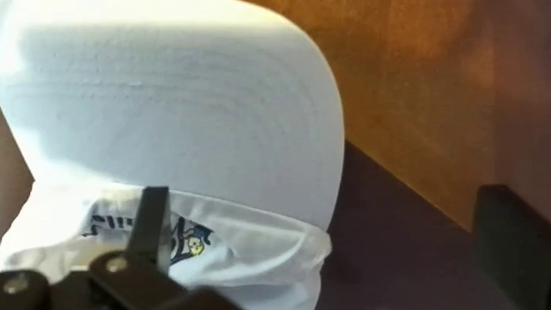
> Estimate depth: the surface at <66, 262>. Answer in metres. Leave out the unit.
0.212
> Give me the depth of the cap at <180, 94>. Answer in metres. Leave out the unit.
0.184
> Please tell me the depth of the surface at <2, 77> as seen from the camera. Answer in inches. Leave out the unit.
7.5
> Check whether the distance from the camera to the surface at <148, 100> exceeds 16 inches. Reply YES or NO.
NO
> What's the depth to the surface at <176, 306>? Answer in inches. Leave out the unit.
3.7
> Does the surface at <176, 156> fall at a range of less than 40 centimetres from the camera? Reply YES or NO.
YES
